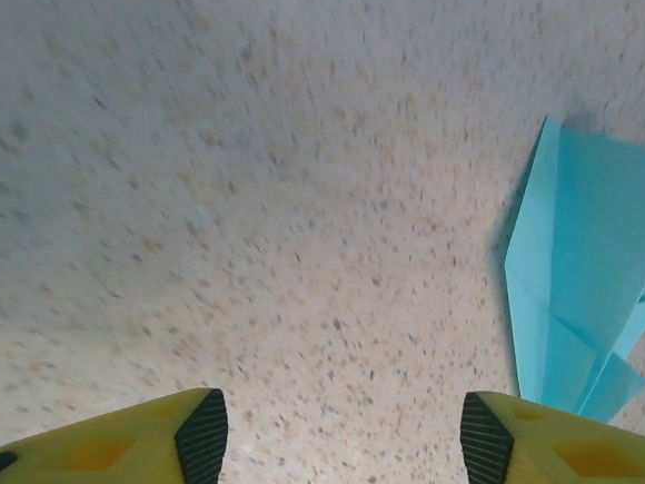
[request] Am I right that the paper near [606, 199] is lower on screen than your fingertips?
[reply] no
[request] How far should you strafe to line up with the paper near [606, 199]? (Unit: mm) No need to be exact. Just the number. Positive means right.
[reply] 134
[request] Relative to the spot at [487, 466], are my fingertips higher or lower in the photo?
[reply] higher
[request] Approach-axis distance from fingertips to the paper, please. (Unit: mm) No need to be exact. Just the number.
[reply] 143
